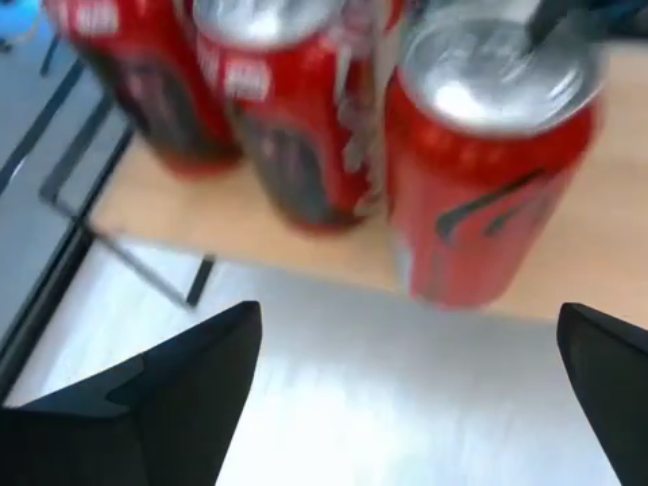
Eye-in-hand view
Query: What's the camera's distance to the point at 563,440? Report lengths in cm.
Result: about 29.9 cm
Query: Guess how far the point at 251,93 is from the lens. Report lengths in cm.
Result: about 14.9 cm
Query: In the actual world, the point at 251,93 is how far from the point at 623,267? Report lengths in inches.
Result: about 7.6 in
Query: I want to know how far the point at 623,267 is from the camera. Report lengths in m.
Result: about 0.206 m
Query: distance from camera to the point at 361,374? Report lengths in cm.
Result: about 34.5 cm
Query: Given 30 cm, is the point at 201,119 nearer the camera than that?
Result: yep
